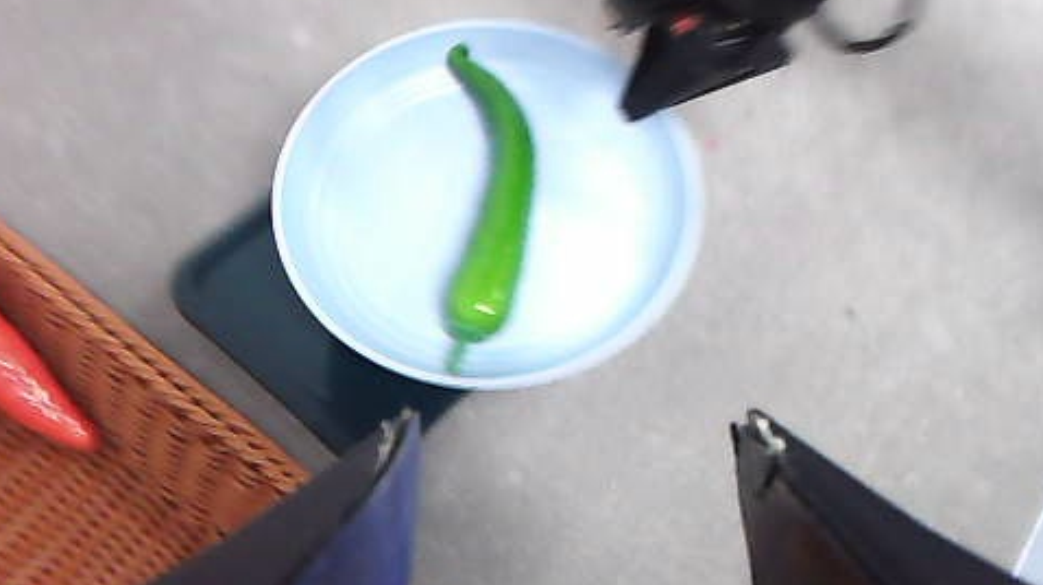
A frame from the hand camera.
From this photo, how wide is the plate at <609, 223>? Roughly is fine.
18 centimeters

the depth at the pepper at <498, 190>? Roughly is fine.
45 centimeters

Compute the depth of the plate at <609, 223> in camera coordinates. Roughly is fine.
46 centimeters

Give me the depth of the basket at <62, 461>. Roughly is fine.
46 centimeters

